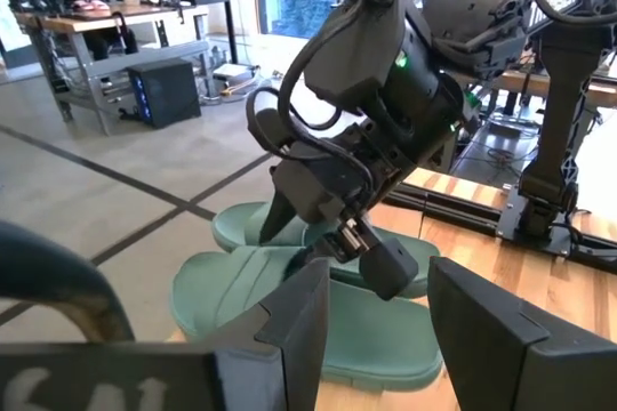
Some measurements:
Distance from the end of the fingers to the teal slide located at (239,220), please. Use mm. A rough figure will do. 352 millimetres
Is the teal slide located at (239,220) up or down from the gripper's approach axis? down
